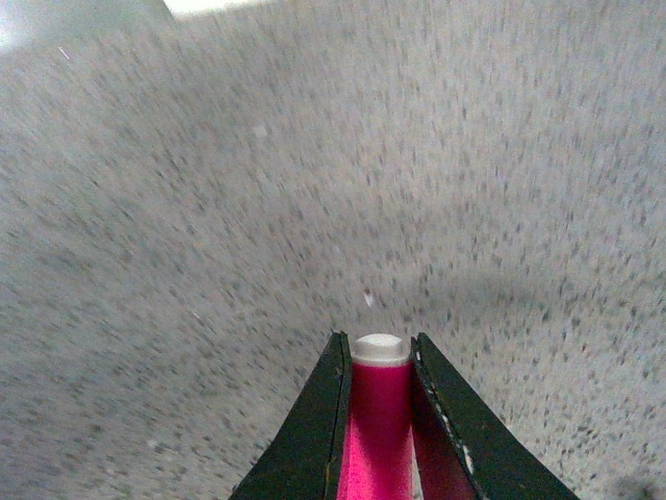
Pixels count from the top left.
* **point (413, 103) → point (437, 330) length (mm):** 96
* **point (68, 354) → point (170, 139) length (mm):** 102
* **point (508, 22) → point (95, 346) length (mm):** 224
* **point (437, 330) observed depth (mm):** 154
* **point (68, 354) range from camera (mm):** 170
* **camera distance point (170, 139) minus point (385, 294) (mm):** 29
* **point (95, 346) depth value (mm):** 170
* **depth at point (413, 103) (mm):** 177
